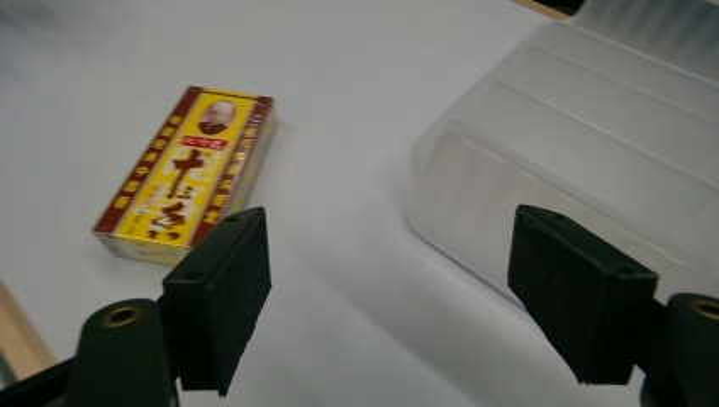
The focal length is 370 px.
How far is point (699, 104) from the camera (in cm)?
24.4
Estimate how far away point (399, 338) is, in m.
0.184
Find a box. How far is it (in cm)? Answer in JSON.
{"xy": [185, 187], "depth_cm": 19.7}
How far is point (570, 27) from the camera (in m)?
0.262
